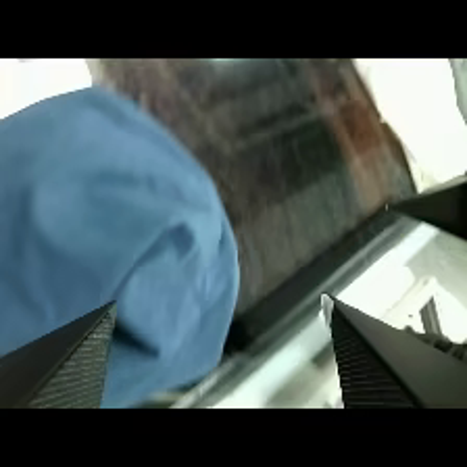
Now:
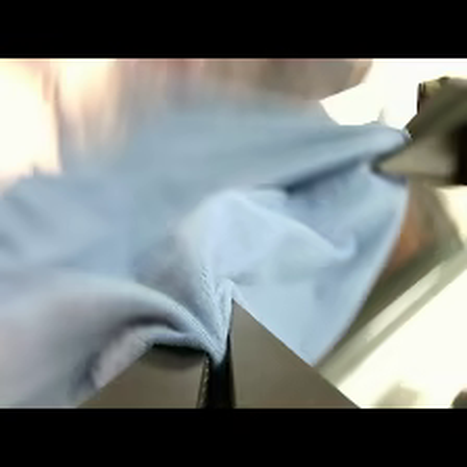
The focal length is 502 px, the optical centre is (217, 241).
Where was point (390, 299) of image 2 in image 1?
[350, 254]
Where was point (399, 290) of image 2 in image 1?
[359, 246]
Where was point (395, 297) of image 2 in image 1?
[354, 252]
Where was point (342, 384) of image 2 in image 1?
[298, 336]
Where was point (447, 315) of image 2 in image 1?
[392, 269]
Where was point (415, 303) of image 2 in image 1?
[370, 258]
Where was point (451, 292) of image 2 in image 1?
[399, 247]
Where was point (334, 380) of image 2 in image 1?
[292, 332]
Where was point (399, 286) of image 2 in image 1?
[359, 242]
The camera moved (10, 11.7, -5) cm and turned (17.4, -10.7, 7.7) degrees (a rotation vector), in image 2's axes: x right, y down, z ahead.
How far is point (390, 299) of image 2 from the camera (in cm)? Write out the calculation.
Match in image 1: (350, 254)
Lens distortion: small
Corrected for the turn = (350, 254) rotated by (-17.4, 10.7, -7.7) degrees = (479, 392)
Disparity in y = 392 - 299 = 93 px
Pixels from centre = 392 - 241 = 151 px
Depth = (focal length * move down - pixels from centre * move ahead) / disparity = (502 * 11.7 - 151 * (-5)) / 93 = (5873.4 - (-755)) / 93 = 6628.4 / 93 = 71.3 cm
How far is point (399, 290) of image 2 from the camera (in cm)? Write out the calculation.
Match in image 1: (359, 246)
Lens distortion: small
Corrected for the turn = (359, 246) rotated by (-17.4, 10.7, -7.7) degrees = (488, 381)
Disparity in y = 381 - 290 = 91 px
Pixels from centre = 381 - 241 = 140 px
Depth = (focal length * move down - pixels from centre * move ahead) / disparity = (502 * 11.7 - 140 * (-5)) / 91 = (5873.4 - (-700)) / 91 = 6573.4 / 91 = 72.2 cm
